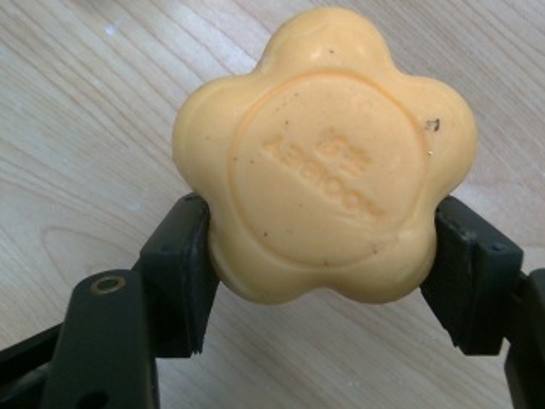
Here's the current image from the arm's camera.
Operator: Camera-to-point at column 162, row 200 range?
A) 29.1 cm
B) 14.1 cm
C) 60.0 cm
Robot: B)
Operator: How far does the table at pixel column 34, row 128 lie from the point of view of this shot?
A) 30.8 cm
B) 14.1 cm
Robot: B)
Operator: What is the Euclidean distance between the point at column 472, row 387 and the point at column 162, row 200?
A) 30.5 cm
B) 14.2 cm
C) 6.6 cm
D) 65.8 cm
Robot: B)
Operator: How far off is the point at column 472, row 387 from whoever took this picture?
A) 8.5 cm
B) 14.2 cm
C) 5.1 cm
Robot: B)
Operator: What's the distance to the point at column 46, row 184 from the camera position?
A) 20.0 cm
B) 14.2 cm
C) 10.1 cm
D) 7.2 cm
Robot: B)
